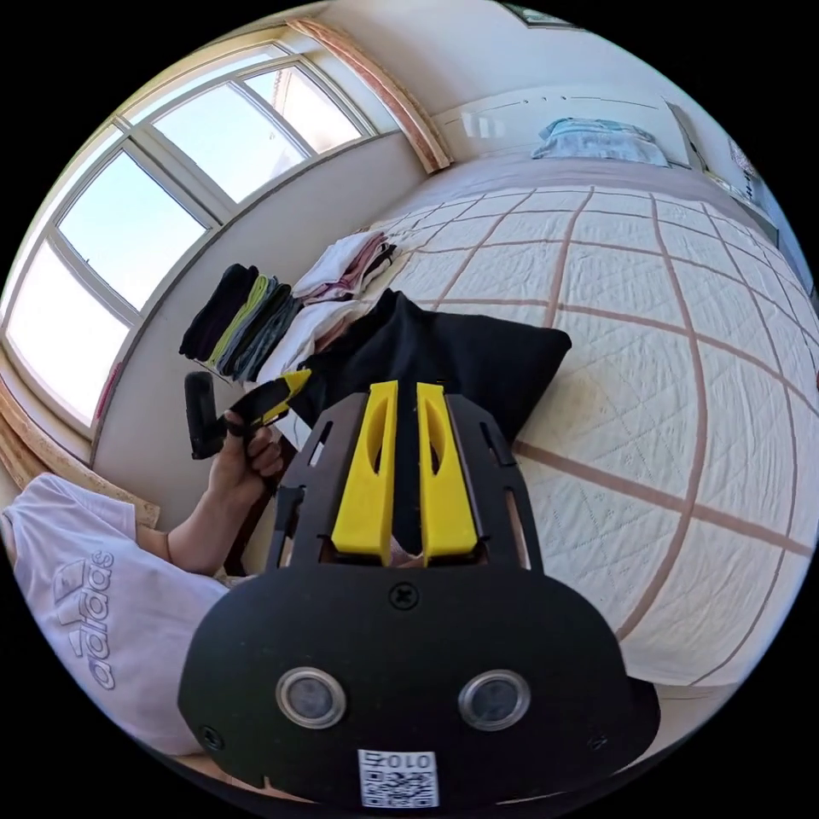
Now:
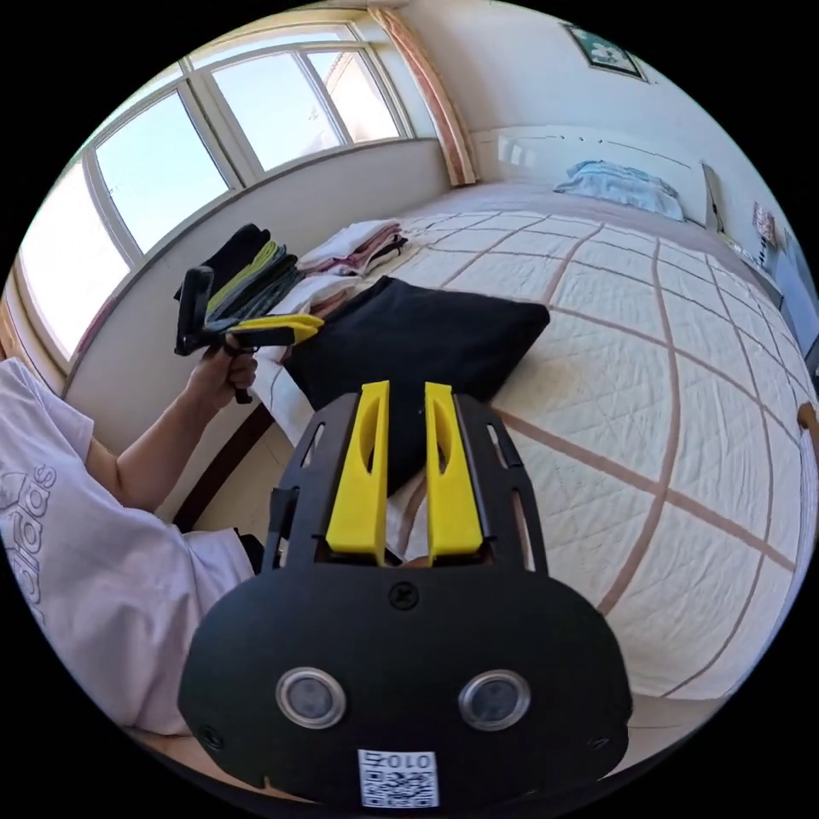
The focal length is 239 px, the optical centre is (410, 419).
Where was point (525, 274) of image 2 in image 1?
[526, 267]
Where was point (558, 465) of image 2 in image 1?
[586, 495]
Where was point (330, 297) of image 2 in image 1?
[332, 327]
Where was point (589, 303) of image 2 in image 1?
[599, 293]
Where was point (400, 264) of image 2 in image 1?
[394, 274]
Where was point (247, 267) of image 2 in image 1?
[244, 306]
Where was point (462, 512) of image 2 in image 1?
moved
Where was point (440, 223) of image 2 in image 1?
[425, 219]
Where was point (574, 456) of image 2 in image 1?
[601, 484]
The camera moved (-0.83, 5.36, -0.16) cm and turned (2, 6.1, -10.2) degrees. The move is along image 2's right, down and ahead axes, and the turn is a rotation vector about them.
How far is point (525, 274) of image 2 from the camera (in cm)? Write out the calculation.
In image 1: (526, 267)
Lens distortion: too large to triangulate
Depth by eye ≈ 34.7 cm
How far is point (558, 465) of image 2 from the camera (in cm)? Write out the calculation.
In image 1: (586, 495)
Lens distortion: too large to triangulate
Depth by eye ≈ 17.3 cm
